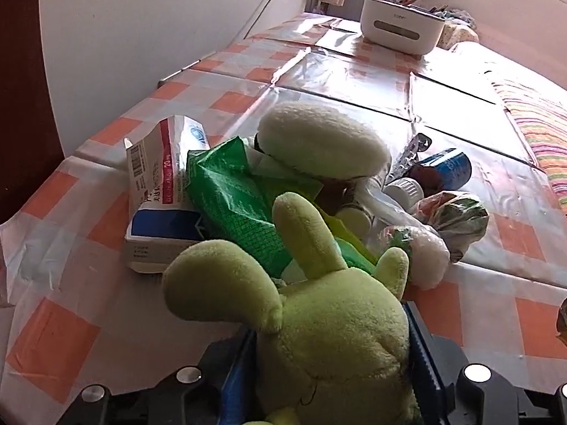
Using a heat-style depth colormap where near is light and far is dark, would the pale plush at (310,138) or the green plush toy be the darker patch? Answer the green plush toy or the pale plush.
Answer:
The pale plush.
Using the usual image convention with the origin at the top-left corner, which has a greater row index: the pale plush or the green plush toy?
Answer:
The green plush toy.
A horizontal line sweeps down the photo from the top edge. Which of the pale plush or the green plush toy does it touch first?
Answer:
The pale plush.
